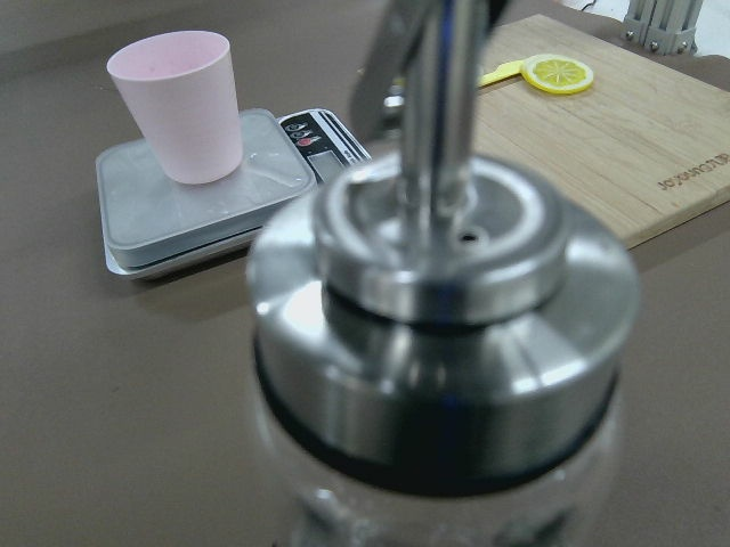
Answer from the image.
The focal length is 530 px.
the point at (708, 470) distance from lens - 240 mm
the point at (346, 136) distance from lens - 440 mm
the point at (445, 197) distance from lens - 166 mm
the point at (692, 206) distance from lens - 349 mm
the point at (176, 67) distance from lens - 365 mm
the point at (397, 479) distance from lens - 178 mm
